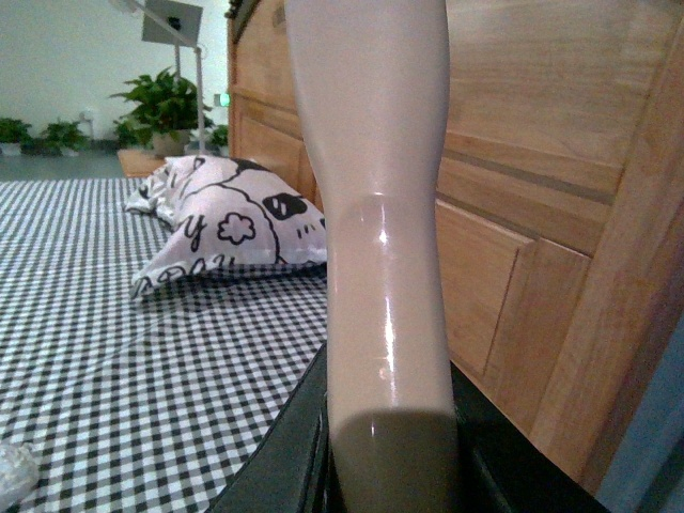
- Measure the straight-line distance from the glossy pink handle at [373, 213] to the surface at [45, 368]. Measure in m. Round it.
- 0.64 metres
- So how far away from us is the glossy pink handle at [373, 213] in this picture (m)? Round it.
- 0.09 metres
- Is the surface at [231, 211] further away from the camera than the surface at [513, 192]? Yes or no?
- yes
- In this picture, how far from the camera is the surface at [45, 368] (m)? Round it.
- 0.56 metres
- which is deeper the surface at [373, 383] or the surface at [104, 284]
- the surface at [104, 284]
- I want to know how far the surface at [104, 284] is from the surface at [373, 383]. Measure in m. Round it.
- 0.86 metres
